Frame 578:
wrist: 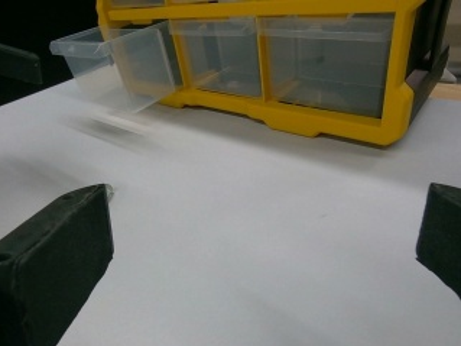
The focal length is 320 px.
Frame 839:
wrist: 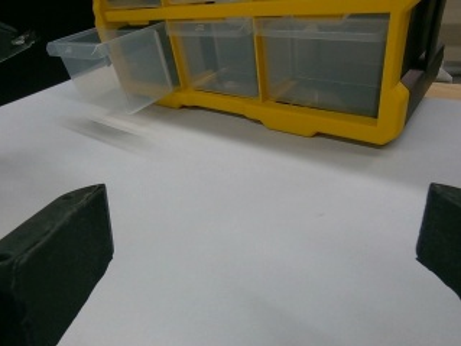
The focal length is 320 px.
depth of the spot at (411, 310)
Estimated at 6.0 inches.

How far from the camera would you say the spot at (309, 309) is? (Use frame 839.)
Estimated at 6.4 inches.

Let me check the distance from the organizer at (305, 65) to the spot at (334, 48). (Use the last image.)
approx 1.2 inches

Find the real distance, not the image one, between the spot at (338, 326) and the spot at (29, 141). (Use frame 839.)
I'd say 16.7 inches.

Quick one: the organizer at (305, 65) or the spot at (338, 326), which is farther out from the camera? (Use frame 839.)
Farther: the organizer at (305, 65)

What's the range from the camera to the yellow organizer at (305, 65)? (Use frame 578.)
Depth: 11.2 inches.

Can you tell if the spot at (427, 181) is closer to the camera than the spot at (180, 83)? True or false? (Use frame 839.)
True

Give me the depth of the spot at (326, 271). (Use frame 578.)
Close to 7.0 inches.

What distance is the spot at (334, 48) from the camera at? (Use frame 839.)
Close to 10.2 inches.

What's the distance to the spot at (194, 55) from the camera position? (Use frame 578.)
The depth is 14.3 inches.

